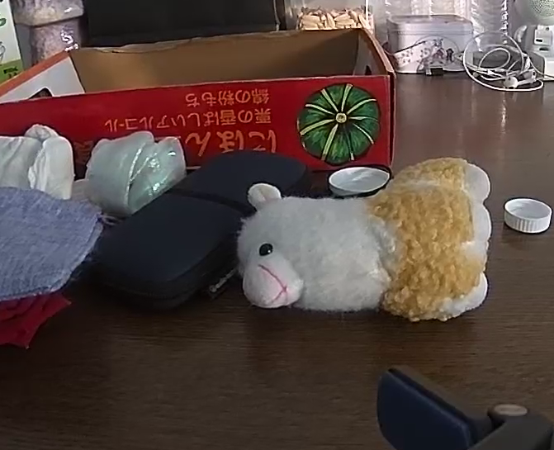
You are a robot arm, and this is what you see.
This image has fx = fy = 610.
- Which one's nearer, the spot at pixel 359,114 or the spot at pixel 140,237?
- The spot at pixel 140,237.
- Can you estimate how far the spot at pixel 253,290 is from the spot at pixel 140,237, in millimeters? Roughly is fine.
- 74 millimeters.
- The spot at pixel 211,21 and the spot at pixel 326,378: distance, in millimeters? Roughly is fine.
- 612 millimeters.
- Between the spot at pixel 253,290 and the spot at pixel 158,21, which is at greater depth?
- The spot at pixel 158,21.
